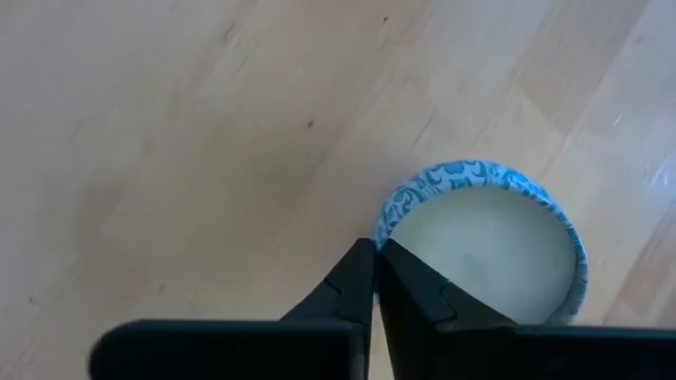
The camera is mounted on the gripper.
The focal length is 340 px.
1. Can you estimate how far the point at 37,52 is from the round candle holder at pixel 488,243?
14.6 cm
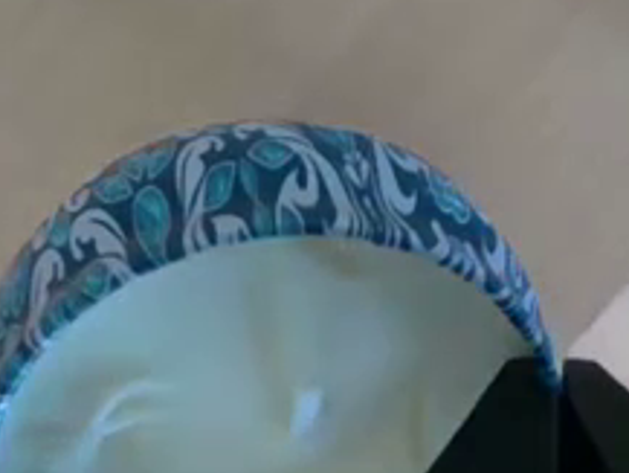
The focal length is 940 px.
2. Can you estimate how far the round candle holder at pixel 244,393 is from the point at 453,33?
7.0 cm
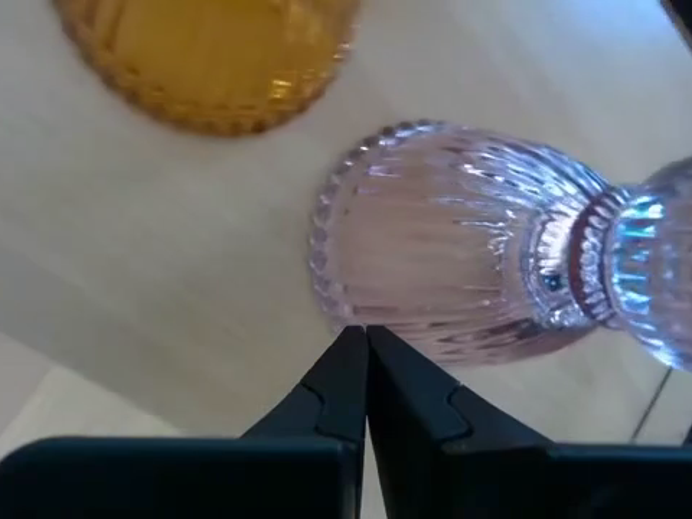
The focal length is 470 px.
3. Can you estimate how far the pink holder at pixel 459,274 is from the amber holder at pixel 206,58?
8.2 cm
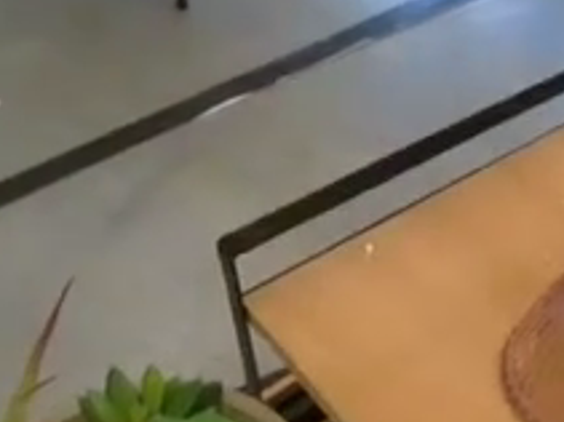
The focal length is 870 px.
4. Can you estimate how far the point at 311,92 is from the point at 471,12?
53.5 cm
